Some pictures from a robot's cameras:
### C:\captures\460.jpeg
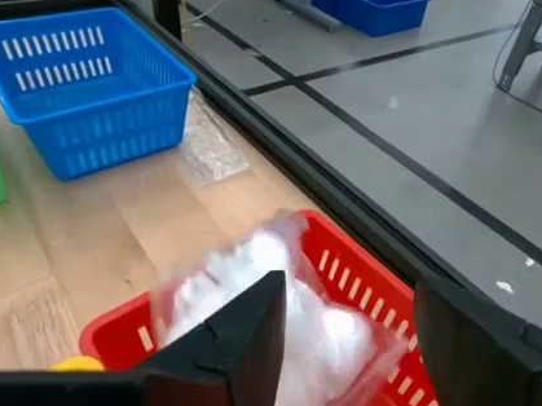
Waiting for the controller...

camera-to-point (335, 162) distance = 1729 millimeters
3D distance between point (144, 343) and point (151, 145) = 180 millimeters
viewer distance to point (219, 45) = 2506 millimeters
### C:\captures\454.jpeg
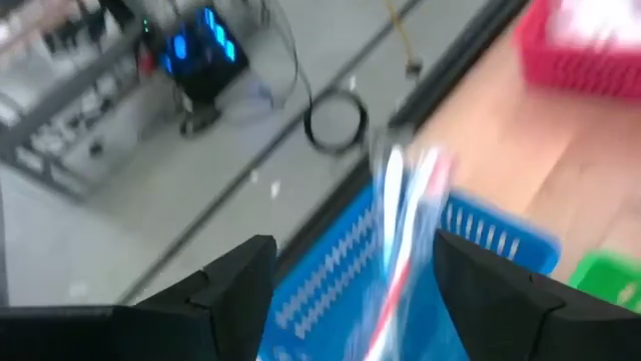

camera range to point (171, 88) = 2372 millimeters
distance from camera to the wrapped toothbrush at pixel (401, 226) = 198 millimeters
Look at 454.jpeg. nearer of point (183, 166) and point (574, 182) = Point (574, 182)
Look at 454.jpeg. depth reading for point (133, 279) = 1556 millimeters
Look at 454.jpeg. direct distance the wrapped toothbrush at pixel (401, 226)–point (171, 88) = 2567 millimeters
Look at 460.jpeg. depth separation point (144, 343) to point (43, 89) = 207 millimeters
